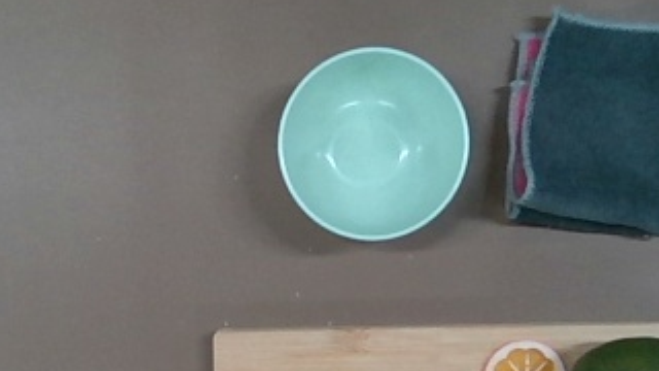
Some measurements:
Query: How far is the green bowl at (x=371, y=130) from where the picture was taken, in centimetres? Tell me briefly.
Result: Along the camera's viewing axis, the green bowl at (x=371, y=130) is 53.8 centimetres out.
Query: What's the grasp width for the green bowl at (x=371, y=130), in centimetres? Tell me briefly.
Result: The width across the green bowl at (x=371, y=130) works out to 12.0 centimetres.
